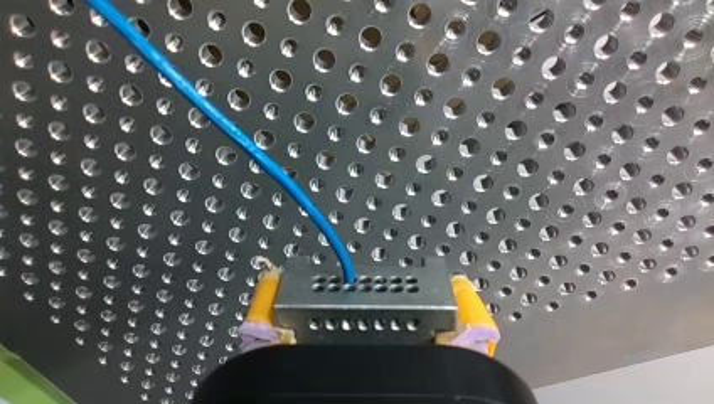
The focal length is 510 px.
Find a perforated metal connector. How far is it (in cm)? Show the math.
Pixel: (393, 308)
Endpoints: (277, 301), (453, 301)
Apparent size = 453 - 277 = 176 px
True size ≈ 4.0 cm
Distance = focal length × true size / apparent size = 510 × 4.0 / 176 = 11.6 cm
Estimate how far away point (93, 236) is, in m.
0.257
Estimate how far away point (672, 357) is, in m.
0.299
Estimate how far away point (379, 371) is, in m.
0.081
